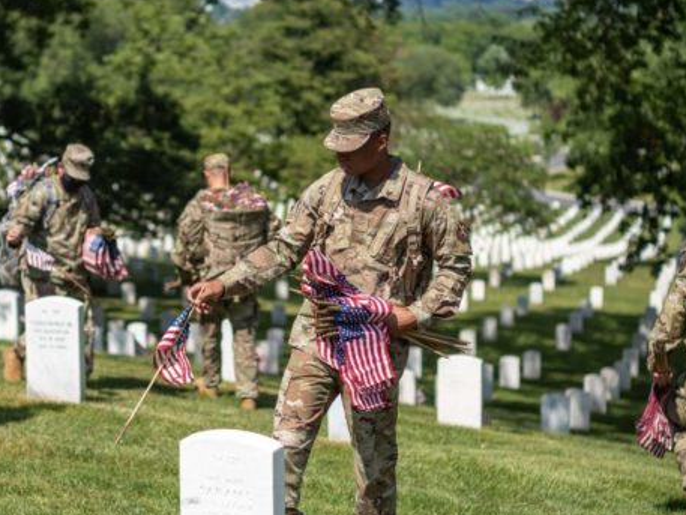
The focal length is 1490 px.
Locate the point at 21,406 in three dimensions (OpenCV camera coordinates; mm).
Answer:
(-2573, 1192, 11840)

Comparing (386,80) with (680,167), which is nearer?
(680,167)

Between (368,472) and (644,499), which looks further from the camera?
(644,499)

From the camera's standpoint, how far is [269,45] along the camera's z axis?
5823 cm

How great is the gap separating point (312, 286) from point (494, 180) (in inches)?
1386

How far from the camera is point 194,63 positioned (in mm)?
56039

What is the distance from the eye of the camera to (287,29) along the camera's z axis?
59706 mm

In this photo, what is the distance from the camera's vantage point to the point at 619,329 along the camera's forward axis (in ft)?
93.9

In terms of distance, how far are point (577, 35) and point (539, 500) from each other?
513 inches

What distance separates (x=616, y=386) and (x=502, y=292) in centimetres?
1376

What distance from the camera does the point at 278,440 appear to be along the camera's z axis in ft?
22.8

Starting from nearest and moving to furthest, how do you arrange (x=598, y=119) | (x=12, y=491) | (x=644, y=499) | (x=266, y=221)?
(x=12, y=491) → (x=644, y=499) → (x=266, y=221) → (x=598, y=119)

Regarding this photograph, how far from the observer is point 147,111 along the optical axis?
25713 millimetres

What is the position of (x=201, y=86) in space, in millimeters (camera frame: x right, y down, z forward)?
(-4683, -5684, 49413)

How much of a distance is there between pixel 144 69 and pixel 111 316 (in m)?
6.68

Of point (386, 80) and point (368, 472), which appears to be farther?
point (386, 80)

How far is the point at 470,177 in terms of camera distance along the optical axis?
136 ft

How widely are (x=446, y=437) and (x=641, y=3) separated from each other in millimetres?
9421

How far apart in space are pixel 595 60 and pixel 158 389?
11.0m

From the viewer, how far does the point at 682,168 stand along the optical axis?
19.3m

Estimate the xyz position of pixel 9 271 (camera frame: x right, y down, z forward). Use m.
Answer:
(-3.18, 0.13, 14.12)

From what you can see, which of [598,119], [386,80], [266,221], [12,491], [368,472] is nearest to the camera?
[368,472]

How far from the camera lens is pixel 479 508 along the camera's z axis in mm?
9757
